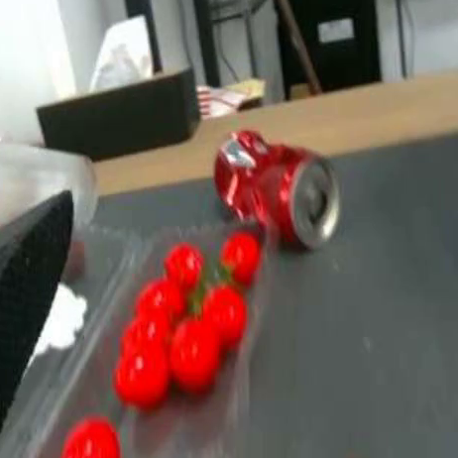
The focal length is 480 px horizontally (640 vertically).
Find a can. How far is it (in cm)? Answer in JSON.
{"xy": [278, 184], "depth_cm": 36.9}
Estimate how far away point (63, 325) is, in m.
0.316
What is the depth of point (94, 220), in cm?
53.3
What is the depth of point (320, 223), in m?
0.382
